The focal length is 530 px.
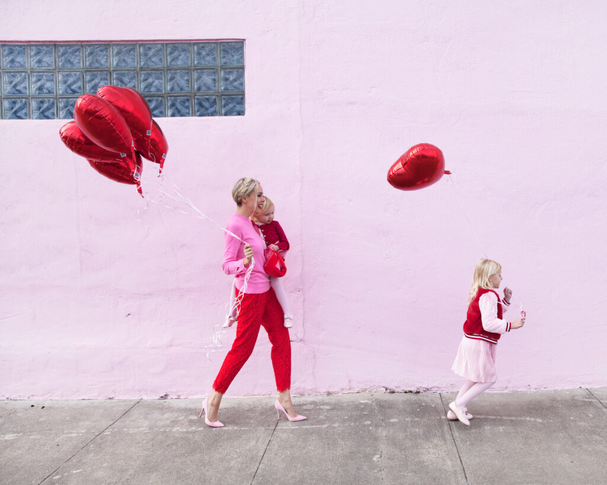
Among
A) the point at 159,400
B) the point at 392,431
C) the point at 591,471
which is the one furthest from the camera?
the point at 159,400

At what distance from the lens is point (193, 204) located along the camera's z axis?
4.33 metres

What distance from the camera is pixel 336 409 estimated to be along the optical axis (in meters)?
4.03

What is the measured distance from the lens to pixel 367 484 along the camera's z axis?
293 cm

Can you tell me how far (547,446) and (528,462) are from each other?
11.6 inches

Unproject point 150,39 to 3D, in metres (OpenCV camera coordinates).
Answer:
(-1.27, -1.69, 4.36)

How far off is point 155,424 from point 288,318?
1.27 m

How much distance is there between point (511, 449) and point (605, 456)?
1.73 ft

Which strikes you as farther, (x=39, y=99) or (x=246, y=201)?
(x=39, y=99)

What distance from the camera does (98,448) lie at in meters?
3.54

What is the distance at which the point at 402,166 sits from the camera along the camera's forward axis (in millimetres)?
3430

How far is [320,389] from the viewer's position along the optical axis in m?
4.36

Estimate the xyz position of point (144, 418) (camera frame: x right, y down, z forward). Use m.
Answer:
(-1.21, 1.34, 4.01)

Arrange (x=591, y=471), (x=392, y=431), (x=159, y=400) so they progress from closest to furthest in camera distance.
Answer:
(x=591, y=471), (x=392, y=431), (x=159, y=400)

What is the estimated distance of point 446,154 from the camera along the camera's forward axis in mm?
4238

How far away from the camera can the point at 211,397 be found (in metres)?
3.78

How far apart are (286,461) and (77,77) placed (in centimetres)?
353

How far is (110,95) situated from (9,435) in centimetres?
255

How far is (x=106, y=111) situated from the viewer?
121 inches

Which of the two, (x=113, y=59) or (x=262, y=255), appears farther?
(x=113, y=59)

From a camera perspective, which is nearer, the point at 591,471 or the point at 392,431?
the point at 591,471

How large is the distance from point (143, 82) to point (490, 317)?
3.35 metres

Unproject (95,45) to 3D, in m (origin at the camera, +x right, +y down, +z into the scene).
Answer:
(-1.76, -1.67, 4.44)
